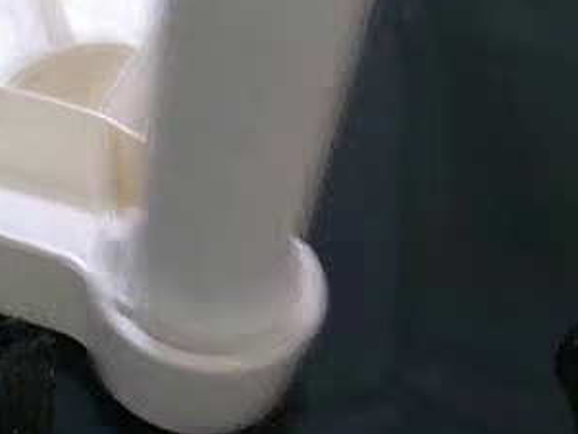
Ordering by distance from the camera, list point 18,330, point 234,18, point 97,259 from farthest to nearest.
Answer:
point 97,259, point 234,18, point 18,330

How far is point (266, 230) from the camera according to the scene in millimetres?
182

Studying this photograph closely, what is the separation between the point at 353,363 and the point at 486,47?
19.5cm

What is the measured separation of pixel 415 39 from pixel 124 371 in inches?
8.74

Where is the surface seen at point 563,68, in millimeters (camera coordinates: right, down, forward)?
(126, -68, 371)

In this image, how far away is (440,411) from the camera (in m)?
0.23

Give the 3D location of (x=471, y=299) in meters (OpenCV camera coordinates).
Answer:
(0.059, 0.027, 0.259)

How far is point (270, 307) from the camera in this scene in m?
0.20

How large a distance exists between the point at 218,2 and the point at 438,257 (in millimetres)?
154

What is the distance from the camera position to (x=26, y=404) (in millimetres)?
87

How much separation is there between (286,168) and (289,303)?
0.05m

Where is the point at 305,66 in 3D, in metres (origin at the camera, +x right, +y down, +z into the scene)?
(0.003, -0.028, 0.148)

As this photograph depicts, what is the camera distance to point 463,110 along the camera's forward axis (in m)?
0.33

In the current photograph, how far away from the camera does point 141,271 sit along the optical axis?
19.5cm

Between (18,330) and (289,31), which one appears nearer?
(18,330)

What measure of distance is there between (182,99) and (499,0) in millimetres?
290

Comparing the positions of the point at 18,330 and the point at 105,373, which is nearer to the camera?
the point at 18,330

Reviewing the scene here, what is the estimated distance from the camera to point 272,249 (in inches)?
7.46

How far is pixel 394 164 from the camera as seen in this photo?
296 millimetres

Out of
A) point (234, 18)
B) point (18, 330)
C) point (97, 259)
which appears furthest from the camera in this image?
point (97, 259)

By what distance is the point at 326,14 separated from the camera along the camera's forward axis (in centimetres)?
14.2
